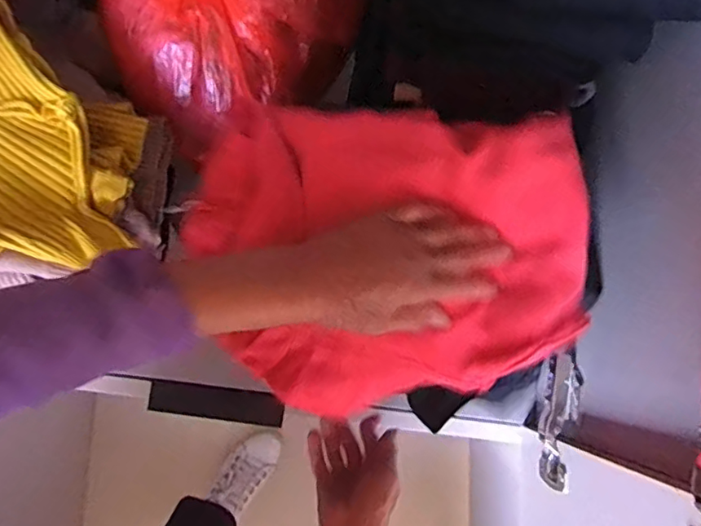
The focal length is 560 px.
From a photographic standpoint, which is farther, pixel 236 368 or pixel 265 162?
pixel 236 368

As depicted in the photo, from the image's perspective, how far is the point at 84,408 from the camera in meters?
1.126

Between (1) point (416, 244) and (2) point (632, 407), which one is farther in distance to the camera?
(2) point (632, 407)

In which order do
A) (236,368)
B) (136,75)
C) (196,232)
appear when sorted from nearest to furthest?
(196,232) < (136,75) < (236,368)

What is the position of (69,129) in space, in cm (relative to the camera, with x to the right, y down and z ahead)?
(-22.7, -10.8, 46.0)

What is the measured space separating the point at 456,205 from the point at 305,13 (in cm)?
27.4

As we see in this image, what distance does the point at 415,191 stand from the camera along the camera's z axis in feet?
1.312

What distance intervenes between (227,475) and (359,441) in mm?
568

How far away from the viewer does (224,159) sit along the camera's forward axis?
42.4cm

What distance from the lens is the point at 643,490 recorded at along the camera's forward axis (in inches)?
19.57

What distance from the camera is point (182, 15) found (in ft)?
1.706

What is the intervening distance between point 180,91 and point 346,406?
340mm

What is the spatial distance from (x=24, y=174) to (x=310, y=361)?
10.99 inches

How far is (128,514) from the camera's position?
3.725 feet

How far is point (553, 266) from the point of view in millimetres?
393

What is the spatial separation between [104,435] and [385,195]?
97.4cm

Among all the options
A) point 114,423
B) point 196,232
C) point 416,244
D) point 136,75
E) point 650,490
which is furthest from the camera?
point 114,423

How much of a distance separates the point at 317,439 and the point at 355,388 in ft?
0.581

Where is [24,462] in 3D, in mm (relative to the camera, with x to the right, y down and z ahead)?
(-612, 375, 1082)

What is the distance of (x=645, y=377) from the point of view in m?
0.432

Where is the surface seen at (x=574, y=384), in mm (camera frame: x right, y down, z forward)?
(202, 110, 503)

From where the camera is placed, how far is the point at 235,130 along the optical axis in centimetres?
42.1

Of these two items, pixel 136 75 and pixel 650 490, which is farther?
pixel 136 75
